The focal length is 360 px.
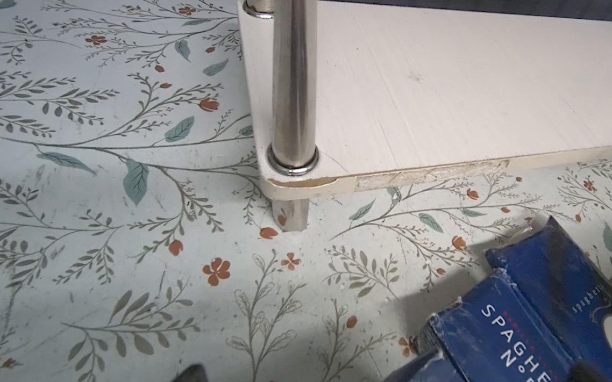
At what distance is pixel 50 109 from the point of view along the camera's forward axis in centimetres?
32.4

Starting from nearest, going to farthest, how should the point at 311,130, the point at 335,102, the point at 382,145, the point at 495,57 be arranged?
the point at 311,130 < the point at 382,145 < the point at 335,102 < the point at 495,57

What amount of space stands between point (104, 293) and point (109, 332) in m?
0.023

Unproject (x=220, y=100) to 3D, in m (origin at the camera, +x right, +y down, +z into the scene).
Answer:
(-0.071, -0.075, 0.344)

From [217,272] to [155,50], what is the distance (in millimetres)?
229

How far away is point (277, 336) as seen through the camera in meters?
0.227

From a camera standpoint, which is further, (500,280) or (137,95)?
(137,95)

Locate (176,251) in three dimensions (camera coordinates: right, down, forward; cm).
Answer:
(-7.9, 3.6, 25.8)

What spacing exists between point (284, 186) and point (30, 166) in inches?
7.34

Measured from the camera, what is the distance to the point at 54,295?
0.787 feet

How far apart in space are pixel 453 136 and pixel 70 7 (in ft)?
1.270

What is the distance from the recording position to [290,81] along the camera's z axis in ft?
0.559

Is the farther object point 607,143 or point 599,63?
point 599,63

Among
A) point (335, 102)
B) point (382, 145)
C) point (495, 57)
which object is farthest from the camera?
point (495, 57)

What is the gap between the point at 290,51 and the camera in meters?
0.158

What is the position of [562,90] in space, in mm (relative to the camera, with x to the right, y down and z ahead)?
(236, -87, 289)

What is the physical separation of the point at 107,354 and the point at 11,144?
0.167 m

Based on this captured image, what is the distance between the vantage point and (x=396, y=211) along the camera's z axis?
0.925 ft

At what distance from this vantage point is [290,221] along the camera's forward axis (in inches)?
10.07

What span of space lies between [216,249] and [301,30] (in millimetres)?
155

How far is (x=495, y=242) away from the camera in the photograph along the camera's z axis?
10.60 inches

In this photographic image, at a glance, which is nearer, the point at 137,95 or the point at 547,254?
the point at 547,254

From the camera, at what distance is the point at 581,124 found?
0.863ft
